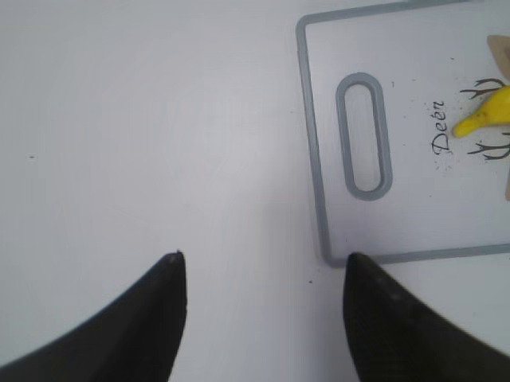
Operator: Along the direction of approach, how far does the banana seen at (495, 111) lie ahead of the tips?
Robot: 21.3 centimeters
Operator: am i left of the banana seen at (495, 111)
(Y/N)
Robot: Y
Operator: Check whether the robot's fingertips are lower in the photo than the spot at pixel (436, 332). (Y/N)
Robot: N
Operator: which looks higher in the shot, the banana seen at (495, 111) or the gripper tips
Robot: the banana seen at (495, 111)
